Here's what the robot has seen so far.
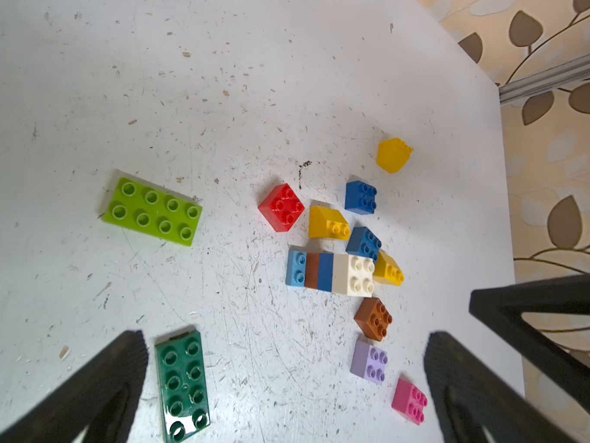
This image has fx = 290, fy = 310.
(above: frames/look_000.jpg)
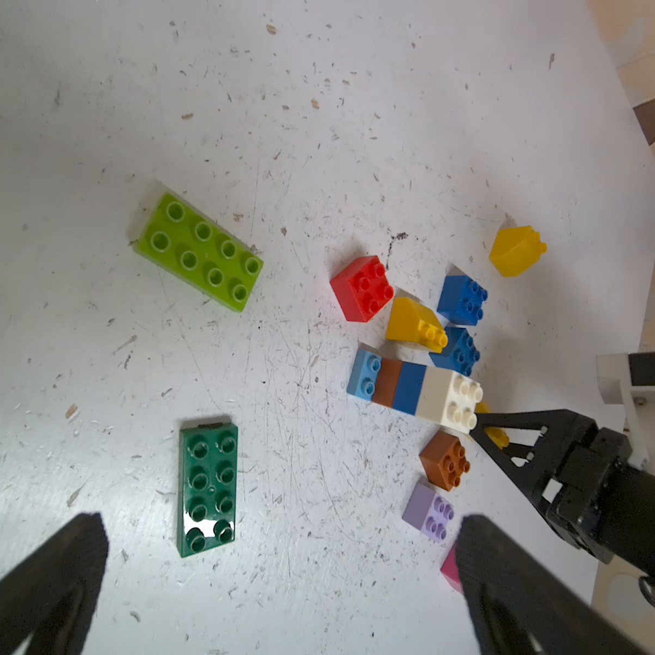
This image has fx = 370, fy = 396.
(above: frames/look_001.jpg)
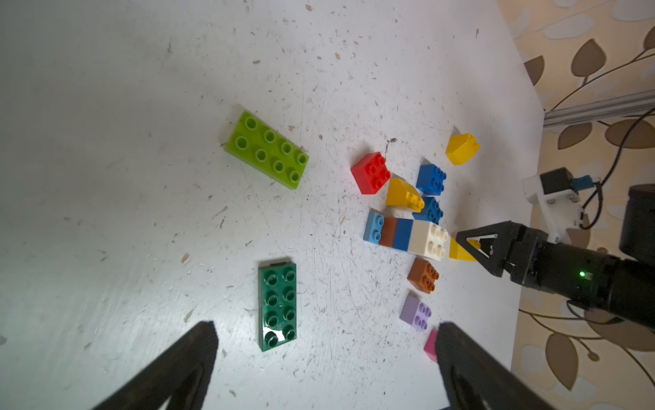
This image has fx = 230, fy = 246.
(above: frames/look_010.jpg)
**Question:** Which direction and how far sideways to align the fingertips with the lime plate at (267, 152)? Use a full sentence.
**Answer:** For the fingers to line up with the lime plate at (267, 152), the hand should shift 0.047 m left.

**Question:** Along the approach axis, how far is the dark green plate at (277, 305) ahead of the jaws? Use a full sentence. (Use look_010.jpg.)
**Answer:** Along the gripper's pointing direction, the dark green plate at (277, 305) lies ahead of the fingertips by 0.074 m.

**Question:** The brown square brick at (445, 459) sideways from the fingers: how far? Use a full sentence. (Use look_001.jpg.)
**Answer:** The lateral offset of the brown square brick at (445, 459) from the gripper fingertips is 0.135 m right.

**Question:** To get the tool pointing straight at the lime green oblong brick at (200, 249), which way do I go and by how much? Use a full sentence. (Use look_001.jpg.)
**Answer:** The horizontal and vertical correction to target the lime green oblong brick at (200, 249) is 0.043 m left and 0.036 m up.

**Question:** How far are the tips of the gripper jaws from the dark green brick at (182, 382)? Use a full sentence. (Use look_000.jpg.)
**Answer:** The gap between the jaw tips and the dark green brick at (182, 382) is about 0.160 m.

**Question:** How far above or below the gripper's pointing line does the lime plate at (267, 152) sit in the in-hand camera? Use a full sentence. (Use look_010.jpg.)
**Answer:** The tool-frame vertical offset from the gripper line to the lime plate at (267, 152) comes out to 0.041 m up.

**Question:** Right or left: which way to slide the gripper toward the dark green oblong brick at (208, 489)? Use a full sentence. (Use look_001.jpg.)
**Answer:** Relative to the gripper, the dark green oblong brick at (208, 489) is on the left.

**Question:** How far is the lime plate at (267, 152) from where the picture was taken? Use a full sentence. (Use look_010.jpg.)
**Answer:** The range from the camera to the lime plate at (267, 152) is 0.181 m.

